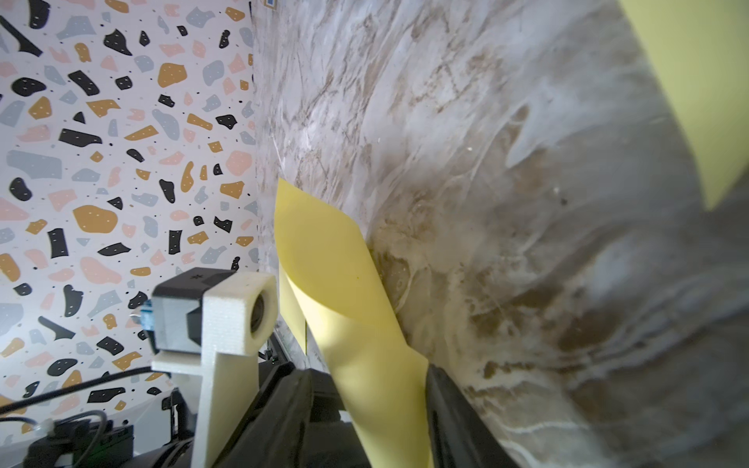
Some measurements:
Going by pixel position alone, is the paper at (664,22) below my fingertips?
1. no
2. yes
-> 1
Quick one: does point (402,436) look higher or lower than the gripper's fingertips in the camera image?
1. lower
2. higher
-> 1
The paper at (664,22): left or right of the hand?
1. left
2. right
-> 2
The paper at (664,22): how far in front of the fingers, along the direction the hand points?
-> 21 millimetres
